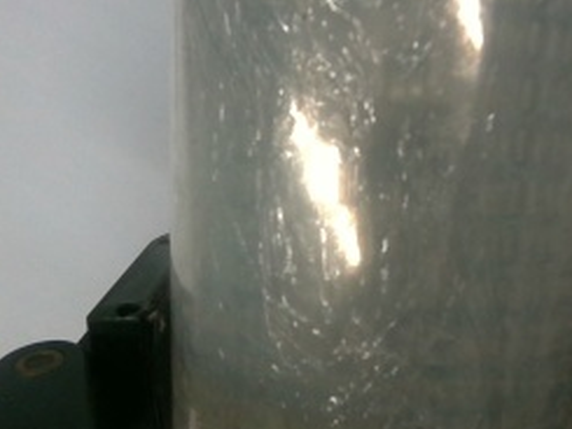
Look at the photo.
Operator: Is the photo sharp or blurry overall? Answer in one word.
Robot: Blurry
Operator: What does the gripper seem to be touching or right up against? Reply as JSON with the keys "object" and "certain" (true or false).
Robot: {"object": "a large grey-green, see-through shiny surface", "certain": false}
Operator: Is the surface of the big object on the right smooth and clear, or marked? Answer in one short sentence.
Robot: It is marked with many small shiny scratches or wrinkles.
Operator: Estimate depth: the spot at [395, 241].
Robot: Roughly 6.1cm.
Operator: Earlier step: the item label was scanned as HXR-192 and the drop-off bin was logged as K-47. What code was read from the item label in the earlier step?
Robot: HXR-192
